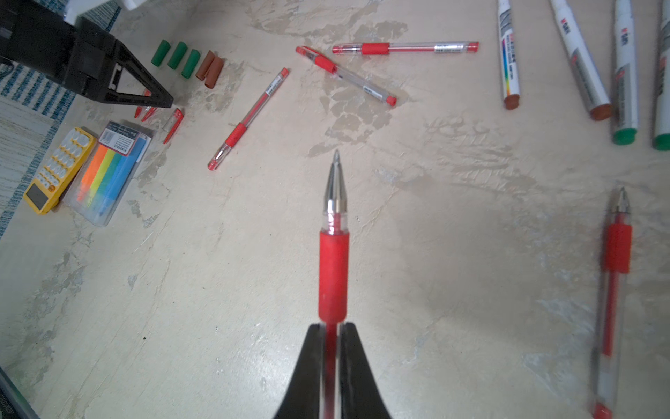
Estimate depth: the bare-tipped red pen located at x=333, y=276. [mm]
80 mm.
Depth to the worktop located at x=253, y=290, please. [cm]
23.8 cm.
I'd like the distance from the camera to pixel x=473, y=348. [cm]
17.1 cm.
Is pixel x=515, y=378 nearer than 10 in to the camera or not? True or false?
True.
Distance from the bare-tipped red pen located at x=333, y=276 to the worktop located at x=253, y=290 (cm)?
18.6 cm.
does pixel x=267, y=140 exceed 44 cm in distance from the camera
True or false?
False.
